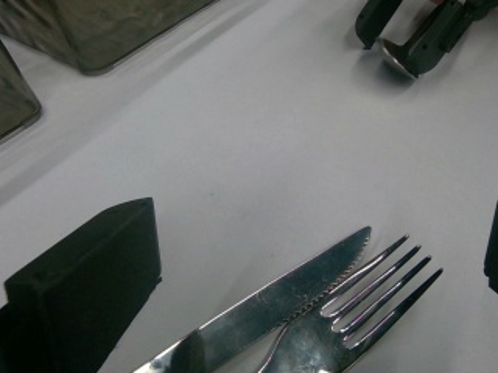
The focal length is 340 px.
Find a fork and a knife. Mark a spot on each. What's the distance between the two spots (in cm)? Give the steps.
Fork: pixel (315, 348), depth ≈ 11.7 cm
Knife: pixel (287, 297), depth ≈ 12.4 cm
Offset across the image ≈ 1.8 cm
Depth offset = 12.4 - 11.7 = 0.7 cm
Total distance = sqrt(offset across the image^2 + depth offset^2) = sqrt(1.8^2 + 0.7^2) = 1.9 cm
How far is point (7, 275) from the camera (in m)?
0.122
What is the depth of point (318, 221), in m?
0.148
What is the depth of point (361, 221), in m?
0.150
